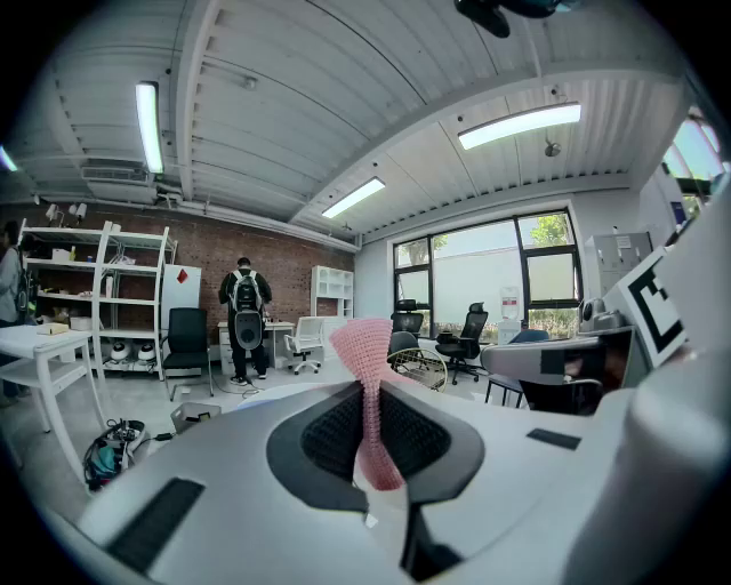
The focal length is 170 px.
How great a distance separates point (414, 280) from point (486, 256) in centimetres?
143.9

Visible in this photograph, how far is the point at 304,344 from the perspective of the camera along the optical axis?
2331 mm

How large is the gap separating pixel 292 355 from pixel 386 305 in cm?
204.6

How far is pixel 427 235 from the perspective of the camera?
10.605ft

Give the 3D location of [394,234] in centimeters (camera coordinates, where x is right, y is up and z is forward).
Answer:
(56.9, 126.8, 349.7)

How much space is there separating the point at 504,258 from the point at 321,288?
3.356 m

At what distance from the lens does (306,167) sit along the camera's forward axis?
1874mm

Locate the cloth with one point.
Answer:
[368, 387]

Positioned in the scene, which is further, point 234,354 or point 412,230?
point 412,230

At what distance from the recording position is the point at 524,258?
206.0 centimetres

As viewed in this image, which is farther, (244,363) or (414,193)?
(414,193)

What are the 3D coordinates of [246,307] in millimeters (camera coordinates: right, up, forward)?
(-1461, -157, 1827)

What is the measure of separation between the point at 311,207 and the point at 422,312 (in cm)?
285.7

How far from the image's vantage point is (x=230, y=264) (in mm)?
2420

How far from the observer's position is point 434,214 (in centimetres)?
279.5

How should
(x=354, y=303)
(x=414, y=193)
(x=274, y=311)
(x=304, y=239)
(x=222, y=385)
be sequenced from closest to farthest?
(x=222, y=385) < (x=414, y=193) < (x=274, y=311) < (x=304, y=239) < (x=354, y=303)

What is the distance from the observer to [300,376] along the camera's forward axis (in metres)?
2.205

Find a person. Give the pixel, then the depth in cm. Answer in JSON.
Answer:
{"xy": [242, 311], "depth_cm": 175.0}

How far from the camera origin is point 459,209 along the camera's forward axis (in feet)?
8.167
